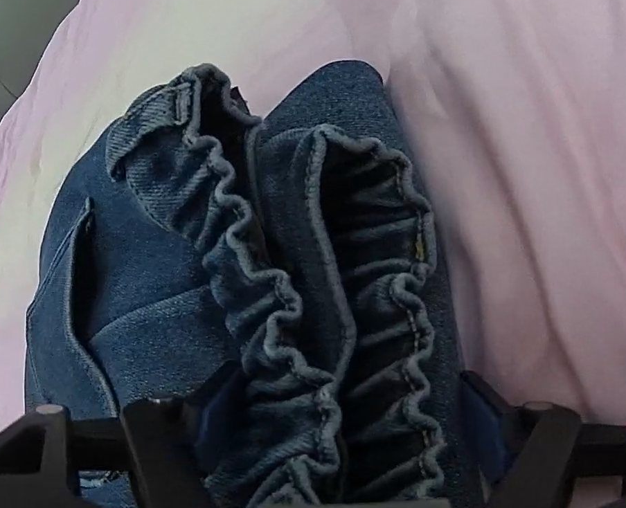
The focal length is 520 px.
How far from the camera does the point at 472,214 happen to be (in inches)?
5.82

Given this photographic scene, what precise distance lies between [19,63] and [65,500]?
3.974 ft

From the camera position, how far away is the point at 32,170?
0.573m

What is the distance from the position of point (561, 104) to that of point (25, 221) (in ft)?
1.915

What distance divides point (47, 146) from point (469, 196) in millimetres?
555

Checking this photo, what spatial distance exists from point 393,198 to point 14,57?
3.862 feet

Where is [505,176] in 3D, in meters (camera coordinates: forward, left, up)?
(0.146, -0.058, 0.024)

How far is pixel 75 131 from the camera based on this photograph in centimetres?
46.7

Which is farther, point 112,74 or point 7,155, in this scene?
point 7,155

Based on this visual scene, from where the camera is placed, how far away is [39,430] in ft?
0.259

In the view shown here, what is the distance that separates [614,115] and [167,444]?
140 millimetres

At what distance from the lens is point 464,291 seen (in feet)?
0.467

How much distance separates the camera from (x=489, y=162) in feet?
0.492

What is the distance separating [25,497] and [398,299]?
91mm

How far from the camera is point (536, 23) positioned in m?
0.147

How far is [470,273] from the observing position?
143 mm

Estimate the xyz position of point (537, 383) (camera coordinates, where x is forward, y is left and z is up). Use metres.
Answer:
(0.129, -0.062, -0.036)

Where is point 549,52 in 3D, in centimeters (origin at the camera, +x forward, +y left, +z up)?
(14.2, -7.5, 6.5)

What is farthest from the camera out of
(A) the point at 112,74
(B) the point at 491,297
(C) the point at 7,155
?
(C) the point at 7,155

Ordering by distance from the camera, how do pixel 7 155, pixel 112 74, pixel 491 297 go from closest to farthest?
pixel 491 297, pixel 112 74, pixel 7 155

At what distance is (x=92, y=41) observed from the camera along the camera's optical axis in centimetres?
52.2
